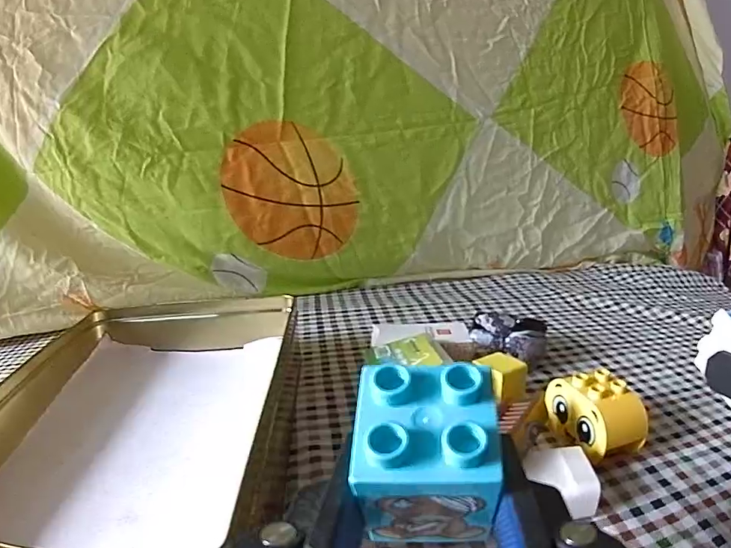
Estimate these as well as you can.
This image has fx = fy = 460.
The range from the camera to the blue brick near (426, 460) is 3.6 inches.
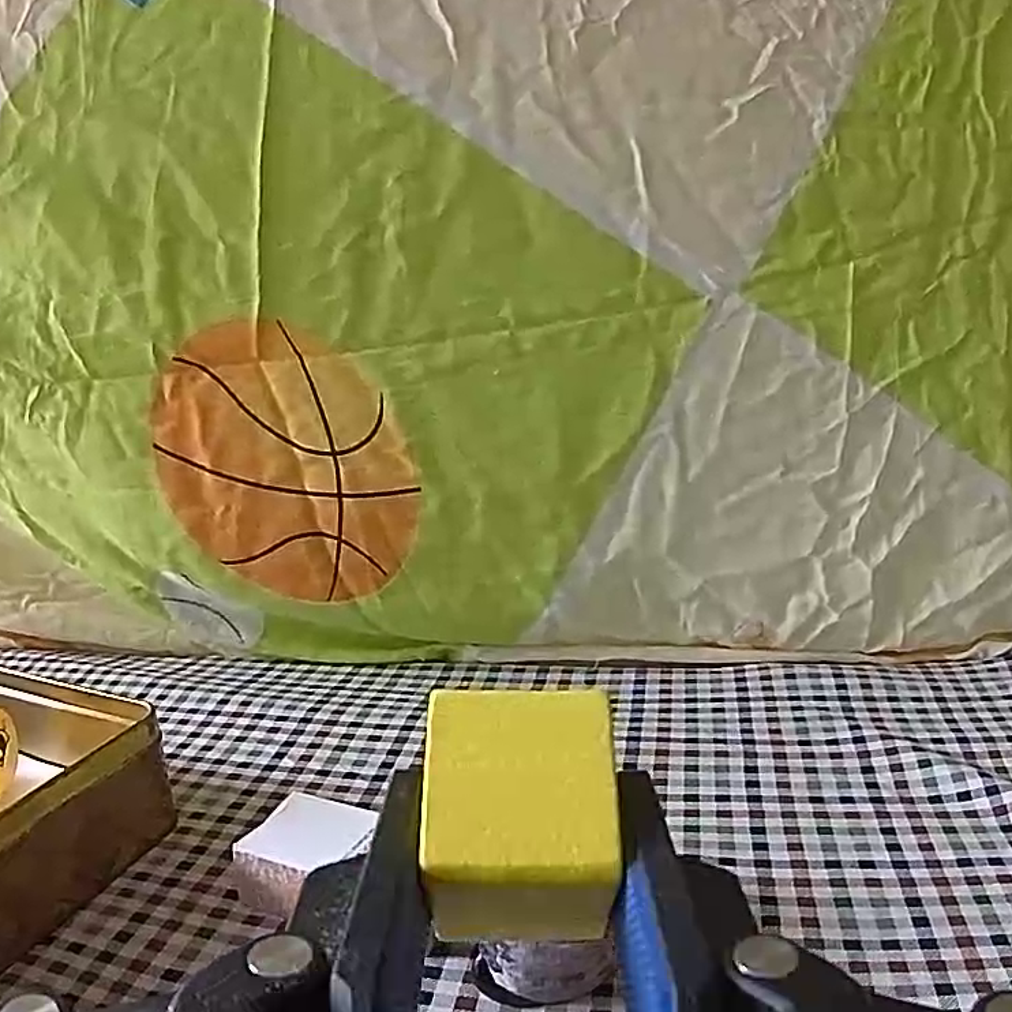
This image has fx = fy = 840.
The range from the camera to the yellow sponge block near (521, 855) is 3.9 inches.
